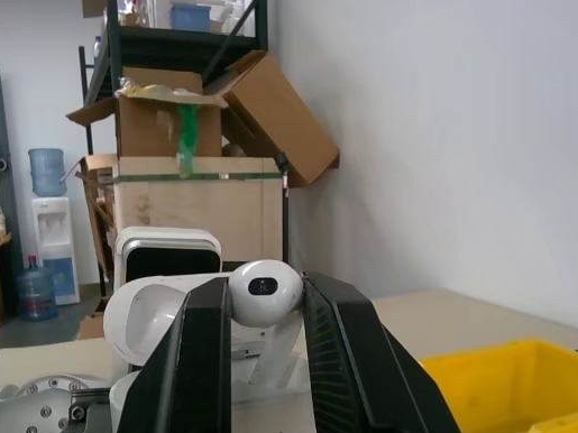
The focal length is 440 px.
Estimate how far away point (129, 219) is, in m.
0.977
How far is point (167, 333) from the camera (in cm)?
7.4
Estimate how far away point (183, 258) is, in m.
0.199
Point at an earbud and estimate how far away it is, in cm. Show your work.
Position in the image: (265, 286)
Endpoints: (265, 260), (265, 326)
Apparent span = 326 - 260 = 66 px
Actual span ≈ 1.4 cm
Depth = focal length · actual span / apparent span = 440 · 1.4 / 66 = 9.3 cm
